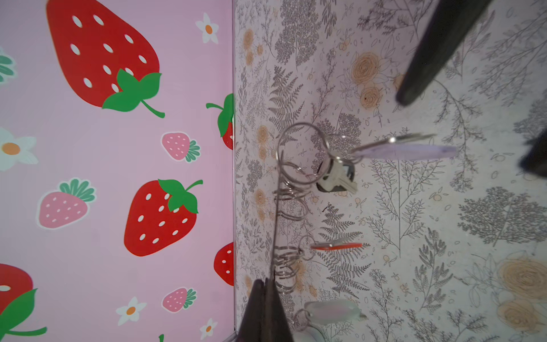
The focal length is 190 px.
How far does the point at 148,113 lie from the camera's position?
433 mm

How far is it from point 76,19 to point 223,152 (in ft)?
1.200

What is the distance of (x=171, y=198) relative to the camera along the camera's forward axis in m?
0.496

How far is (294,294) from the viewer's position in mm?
440

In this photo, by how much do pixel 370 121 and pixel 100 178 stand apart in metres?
0.515

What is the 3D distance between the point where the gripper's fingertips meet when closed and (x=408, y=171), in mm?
261

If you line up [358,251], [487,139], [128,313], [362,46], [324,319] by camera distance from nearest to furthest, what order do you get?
[487,139] → [362,46] → [358,251] → [324,319] → [128,313]

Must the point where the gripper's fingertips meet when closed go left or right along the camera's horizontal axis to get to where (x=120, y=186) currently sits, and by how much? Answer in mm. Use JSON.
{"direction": "left", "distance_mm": 317}

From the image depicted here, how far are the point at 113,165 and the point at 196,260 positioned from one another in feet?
1.057

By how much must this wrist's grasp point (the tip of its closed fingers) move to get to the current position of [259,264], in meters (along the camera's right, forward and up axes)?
(-0.015, 0.432, -0.167)

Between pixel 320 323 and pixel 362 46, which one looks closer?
pixel 362 46

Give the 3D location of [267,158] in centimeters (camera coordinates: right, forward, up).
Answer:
(0.4, 45.8, 4.6)

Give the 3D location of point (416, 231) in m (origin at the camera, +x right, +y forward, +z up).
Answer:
(0.204, 0.258, -0.065)

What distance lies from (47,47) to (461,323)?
719 mm

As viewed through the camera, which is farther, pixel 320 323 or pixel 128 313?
pixel 128 313

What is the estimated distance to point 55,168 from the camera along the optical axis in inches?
13.82

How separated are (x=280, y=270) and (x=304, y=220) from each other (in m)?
0.153

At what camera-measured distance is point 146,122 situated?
433 mm

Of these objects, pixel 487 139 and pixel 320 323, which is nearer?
pixel 487 139

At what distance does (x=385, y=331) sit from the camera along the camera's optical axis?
0.989ft

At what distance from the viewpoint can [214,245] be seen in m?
0.603

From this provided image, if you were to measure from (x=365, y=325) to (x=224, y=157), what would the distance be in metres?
0.486

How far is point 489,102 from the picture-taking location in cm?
20.1

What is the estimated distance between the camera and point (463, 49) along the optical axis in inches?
8.26

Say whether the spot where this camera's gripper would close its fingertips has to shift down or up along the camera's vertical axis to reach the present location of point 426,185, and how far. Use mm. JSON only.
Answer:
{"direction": "up", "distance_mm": 45}

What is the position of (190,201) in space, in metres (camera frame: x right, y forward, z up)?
(-0.208, 0.529, -0.055)

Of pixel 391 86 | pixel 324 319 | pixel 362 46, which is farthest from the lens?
pixel 324 319
